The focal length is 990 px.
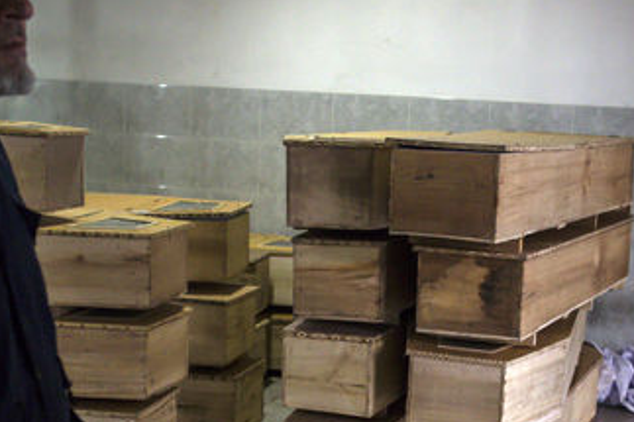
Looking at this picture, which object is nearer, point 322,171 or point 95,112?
point 322,171

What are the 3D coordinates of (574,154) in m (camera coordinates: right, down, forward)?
(1.04, -0.23, 3.94)

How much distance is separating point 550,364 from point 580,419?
1087mm

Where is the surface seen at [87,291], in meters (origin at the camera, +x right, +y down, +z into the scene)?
(-0.93, 0.34, 4.09)

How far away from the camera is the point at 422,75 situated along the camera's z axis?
253 inches

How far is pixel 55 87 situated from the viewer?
738cm

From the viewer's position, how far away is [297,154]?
152 inches

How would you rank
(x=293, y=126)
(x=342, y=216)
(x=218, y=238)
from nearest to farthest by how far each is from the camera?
(x=342, y=216) < (x=218, y=238) < (x=293, y=126)

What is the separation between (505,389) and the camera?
3.59 m

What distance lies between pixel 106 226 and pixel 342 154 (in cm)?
106

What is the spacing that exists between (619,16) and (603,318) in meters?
1.85

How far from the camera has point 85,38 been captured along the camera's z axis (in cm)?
729

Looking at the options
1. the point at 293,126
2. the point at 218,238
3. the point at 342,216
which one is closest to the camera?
the point at 342,216

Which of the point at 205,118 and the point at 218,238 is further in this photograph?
the point at 205,118

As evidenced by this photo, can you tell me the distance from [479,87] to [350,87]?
872 mm

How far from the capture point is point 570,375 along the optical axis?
4.28 m

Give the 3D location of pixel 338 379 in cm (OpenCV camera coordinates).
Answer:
(9, 67, 385)

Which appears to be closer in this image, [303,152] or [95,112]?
[303,152]

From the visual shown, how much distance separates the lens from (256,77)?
685 centimetres

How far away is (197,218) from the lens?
477 centimetres

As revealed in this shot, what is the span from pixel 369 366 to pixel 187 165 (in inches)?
139

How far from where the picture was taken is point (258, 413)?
5.06 meters

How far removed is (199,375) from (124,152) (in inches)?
109
